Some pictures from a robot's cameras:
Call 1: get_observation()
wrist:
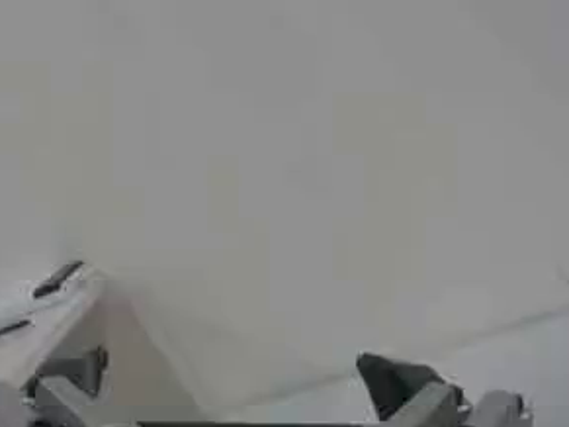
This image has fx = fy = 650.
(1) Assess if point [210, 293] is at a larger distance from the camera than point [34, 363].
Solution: yes
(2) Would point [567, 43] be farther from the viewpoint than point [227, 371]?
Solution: no
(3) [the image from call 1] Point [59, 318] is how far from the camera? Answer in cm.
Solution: about 63.5cm
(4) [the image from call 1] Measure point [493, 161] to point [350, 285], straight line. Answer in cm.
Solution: about 19.6cm
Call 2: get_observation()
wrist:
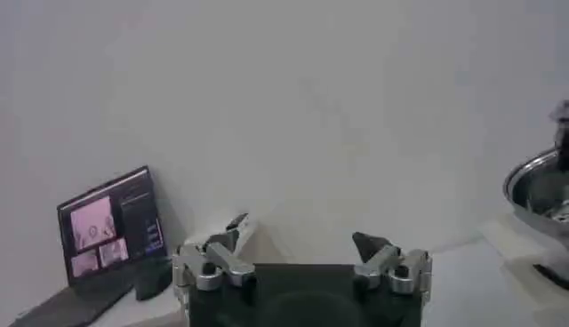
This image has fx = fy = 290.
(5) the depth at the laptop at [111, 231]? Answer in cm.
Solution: about 85.5cm
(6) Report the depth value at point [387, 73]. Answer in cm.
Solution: about 62.4cm
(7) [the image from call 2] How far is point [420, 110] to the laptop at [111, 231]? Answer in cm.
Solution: about 88.5cm
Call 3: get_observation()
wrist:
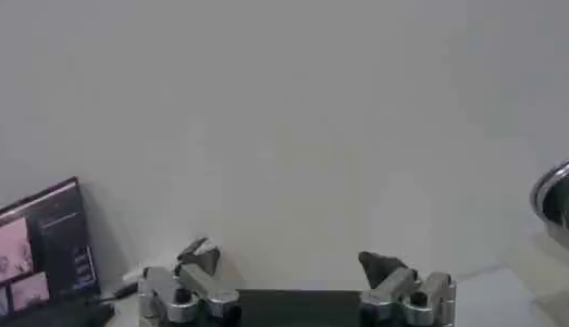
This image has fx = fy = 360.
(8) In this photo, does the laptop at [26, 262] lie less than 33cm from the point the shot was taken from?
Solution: no
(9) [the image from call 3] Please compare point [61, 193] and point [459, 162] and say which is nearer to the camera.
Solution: point [459, 162]
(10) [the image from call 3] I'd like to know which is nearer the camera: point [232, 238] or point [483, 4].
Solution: point [483, 4]
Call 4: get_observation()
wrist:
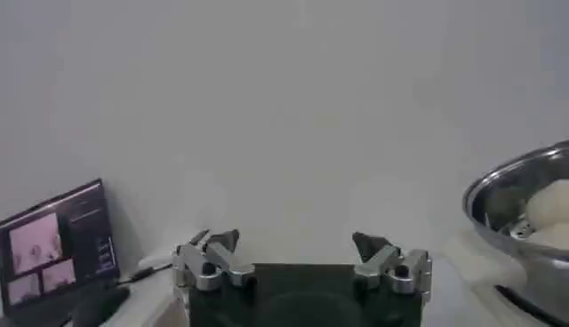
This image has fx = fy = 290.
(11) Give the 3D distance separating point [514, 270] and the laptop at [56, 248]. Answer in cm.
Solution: about 96.7cm
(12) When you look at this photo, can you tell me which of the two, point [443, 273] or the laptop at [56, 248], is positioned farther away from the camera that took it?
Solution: the laptop at [56, 248]
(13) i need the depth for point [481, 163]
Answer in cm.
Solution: about 58.8cm
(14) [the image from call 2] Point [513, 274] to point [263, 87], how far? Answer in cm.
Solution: about 58.0cm
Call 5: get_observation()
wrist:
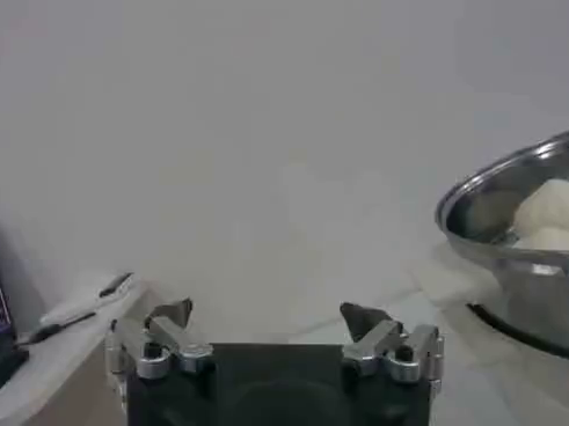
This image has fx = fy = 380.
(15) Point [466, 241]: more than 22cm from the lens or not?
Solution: yes
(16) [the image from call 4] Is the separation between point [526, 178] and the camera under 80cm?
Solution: yes
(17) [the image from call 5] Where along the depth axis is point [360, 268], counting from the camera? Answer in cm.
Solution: about 69.3cm
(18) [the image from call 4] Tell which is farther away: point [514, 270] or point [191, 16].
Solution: point [191, 16]
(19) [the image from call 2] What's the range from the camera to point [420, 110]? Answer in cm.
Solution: about 62.0cm
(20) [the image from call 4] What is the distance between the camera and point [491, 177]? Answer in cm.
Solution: about 37.7cm
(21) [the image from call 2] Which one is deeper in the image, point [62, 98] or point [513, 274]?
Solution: point [62, 98]
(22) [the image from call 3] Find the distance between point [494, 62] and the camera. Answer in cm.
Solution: about 57.6cm
